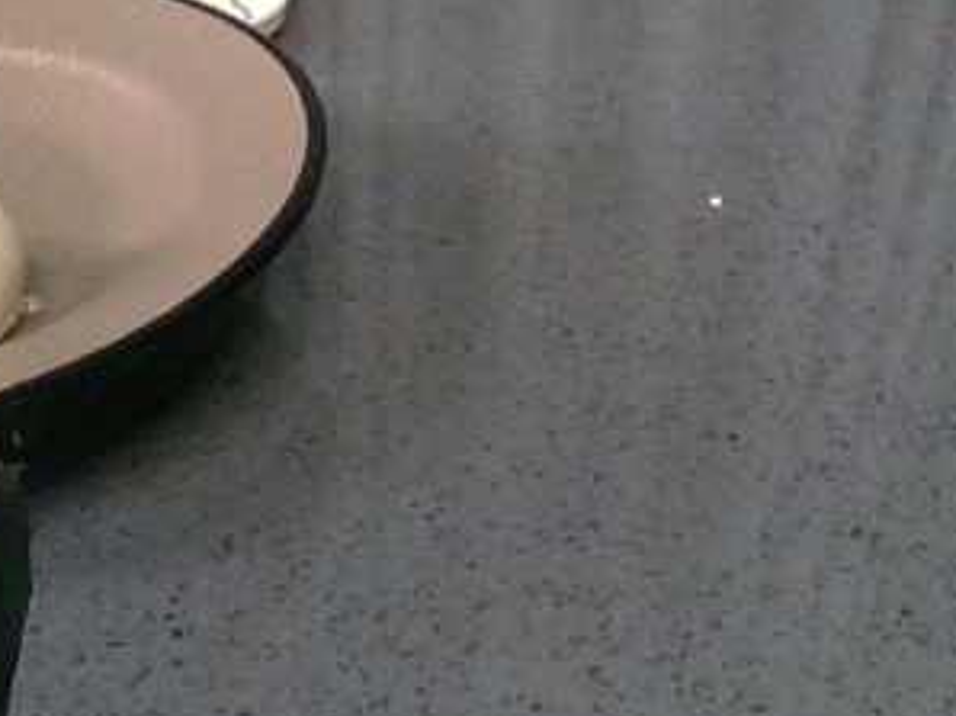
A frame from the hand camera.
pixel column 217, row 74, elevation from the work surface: 4.5 cm
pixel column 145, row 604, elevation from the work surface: 0.0 cm
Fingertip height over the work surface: 11.3 cm
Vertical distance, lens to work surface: 18.3 cm
